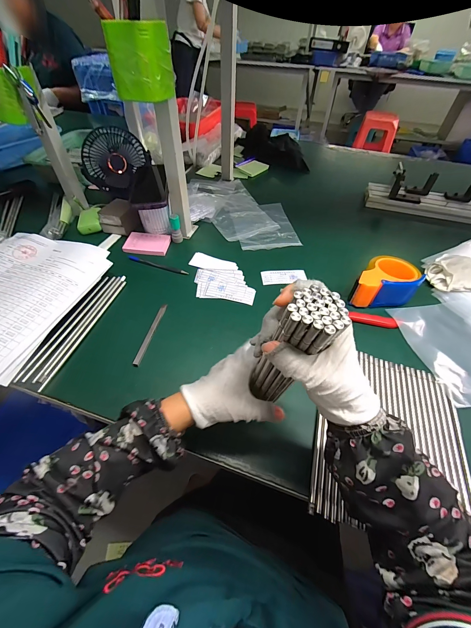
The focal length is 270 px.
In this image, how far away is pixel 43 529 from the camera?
221 millimetres

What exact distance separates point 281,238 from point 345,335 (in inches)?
19.06

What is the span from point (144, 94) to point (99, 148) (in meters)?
0.319

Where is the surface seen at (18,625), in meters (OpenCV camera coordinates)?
(-0.126, 0.181, 0.155)

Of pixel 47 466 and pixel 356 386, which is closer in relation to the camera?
pixel 356 386

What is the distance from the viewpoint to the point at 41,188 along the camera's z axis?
0.800 m

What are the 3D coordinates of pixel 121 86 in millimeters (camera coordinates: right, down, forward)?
(-166, -331, 389)

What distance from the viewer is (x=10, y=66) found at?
43.4 cm

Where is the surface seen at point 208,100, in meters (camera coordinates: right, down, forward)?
(-0.111, -0.864, 1.083)

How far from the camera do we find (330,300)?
20.4 centimetres

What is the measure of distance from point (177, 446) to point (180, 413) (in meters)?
0.048

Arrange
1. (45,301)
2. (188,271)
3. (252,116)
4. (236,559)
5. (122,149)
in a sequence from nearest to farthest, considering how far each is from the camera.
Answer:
(236,559), (45,301), (188,271), (122,149), (252,116)

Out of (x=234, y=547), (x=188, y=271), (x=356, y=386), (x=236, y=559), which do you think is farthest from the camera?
(x=188, y=271)

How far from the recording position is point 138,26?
1.110ft

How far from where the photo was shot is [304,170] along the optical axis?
90.2 centimetres

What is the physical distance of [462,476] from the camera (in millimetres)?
337

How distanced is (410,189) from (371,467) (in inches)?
32.47

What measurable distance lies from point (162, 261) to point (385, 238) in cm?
67.4

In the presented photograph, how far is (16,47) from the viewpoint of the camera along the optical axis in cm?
43.8

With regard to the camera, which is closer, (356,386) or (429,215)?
(356,386)

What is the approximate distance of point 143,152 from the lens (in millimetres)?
660

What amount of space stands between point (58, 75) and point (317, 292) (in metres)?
1.900

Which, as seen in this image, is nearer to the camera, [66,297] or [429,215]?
[66,297]
